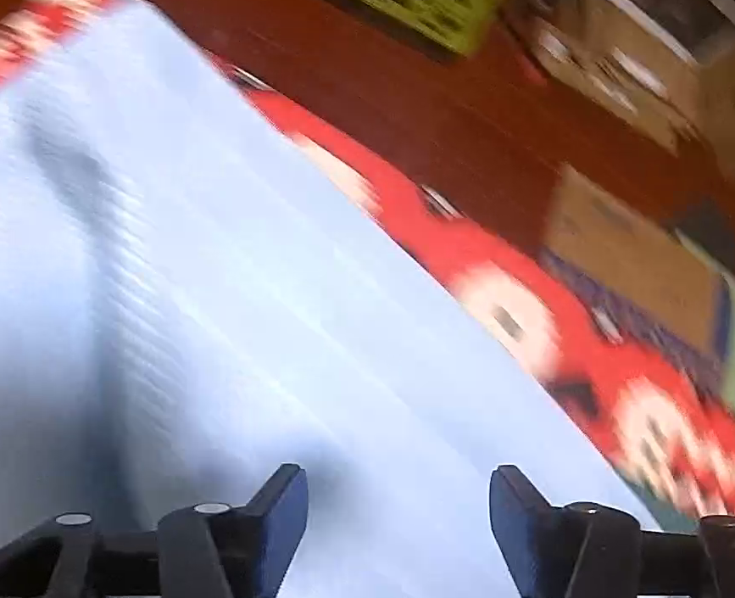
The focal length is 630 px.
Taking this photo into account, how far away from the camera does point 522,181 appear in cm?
109.2

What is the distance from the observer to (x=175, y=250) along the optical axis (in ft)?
0.89

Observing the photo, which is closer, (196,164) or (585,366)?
(196,164)

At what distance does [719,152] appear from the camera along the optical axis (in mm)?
1378

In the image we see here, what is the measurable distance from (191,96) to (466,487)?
0.24 m

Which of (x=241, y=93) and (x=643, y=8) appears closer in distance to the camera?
(x=241, y=93)

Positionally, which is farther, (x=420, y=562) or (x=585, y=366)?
(x=585, y=366)

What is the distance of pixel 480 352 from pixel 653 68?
51.82 inches

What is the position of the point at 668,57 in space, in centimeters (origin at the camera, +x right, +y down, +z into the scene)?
(74.4, -61.9, 136.9)

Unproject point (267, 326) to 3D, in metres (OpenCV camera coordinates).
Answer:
(-0.045, 0.012, 0.280)

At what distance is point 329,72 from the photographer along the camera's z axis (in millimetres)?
1011

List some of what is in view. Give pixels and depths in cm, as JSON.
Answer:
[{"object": "light blue garment", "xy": [80, 286], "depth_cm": 24.8}, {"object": "red patterned rug", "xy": [580, 328], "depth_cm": 37.2}]

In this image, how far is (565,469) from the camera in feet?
1.04

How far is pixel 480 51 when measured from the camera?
3.843ft

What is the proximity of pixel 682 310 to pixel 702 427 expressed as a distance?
0.85 metres

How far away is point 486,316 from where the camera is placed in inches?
13.64

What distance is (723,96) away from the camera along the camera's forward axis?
133.1 cm

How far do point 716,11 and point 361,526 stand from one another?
5.359 feet
